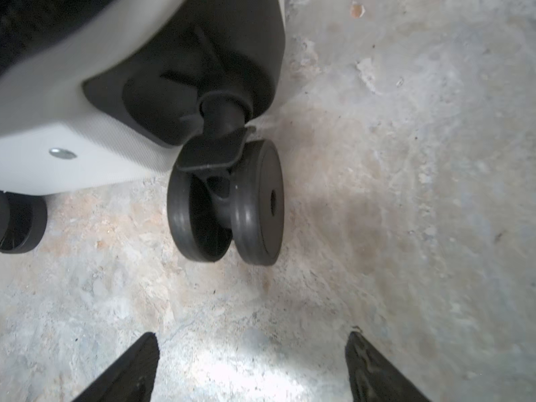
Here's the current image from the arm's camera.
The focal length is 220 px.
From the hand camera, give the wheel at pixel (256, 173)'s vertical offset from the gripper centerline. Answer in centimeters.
Up 6.1 cm.
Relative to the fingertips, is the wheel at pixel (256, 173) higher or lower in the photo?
Higher.
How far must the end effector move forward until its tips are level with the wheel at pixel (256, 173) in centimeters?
Around 2.7 cm.
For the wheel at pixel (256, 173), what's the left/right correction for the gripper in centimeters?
Right 0.5 cm.
